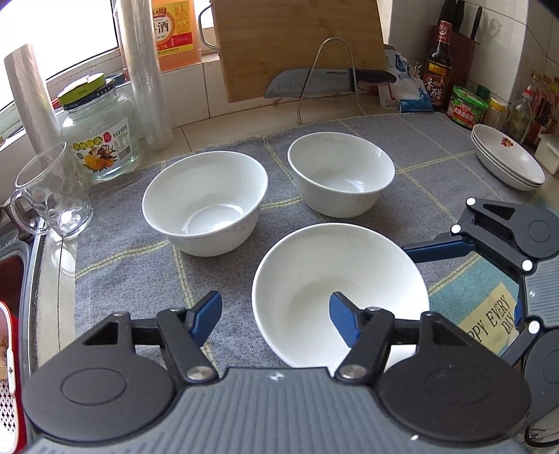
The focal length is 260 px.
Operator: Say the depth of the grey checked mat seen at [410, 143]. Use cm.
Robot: Close to 37.9 cm.
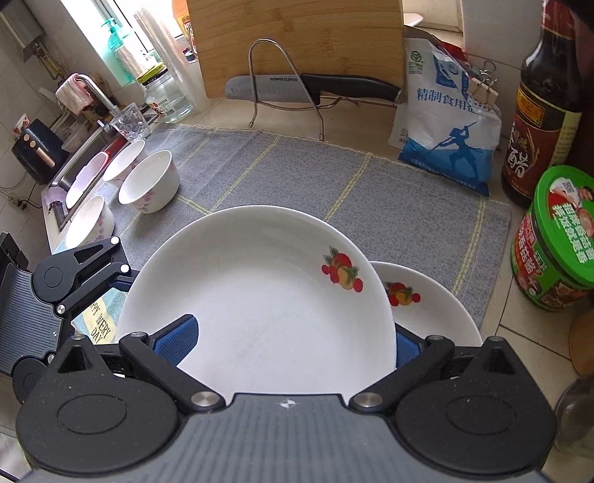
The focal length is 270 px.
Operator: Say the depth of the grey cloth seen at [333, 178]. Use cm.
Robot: Close to 30.8 cm.
